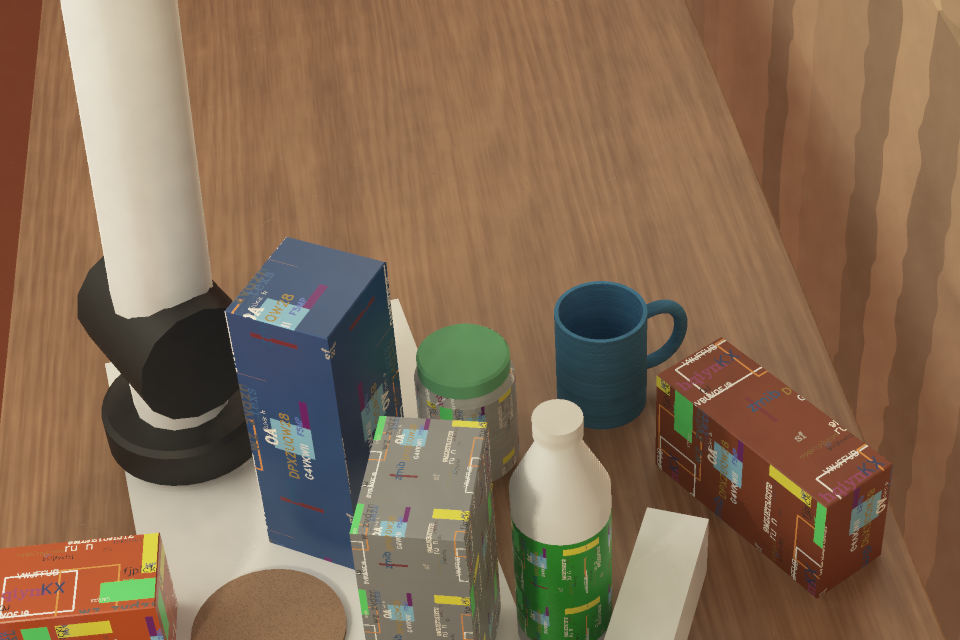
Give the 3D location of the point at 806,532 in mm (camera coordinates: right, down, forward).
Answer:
(208, 135, 1164)

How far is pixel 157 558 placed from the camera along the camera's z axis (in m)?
1.15

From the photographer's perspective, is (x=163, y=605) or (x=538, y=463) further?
(x=163, y=605)

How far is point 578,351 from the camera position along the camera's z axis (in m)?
1.27

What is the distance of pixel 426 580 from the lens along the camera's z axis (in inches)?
41.08

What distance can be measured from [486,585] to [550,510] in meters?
0.08

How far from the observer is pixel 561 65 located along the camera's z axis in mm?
1673

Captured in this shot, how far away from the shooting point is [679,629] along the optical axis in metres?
1.13

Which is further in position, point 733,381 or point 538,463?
point 733,381

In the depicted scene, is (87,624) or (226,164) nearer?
(87,624)

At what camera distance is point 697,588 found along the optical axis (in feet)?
3.87

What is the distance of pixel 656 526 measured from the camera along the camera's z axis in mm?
1177

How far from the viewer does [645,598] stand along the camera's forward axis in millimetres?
1132

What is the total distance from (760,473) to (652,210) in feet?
1.25

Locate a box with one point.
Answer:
(314,387)

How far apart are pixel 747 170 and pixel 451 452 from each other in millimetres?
567

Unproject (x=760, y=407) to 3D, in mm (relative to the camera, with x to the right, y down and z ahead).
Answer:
(185, 58, 1201)

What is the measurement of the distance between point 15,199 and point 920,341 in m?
1.74
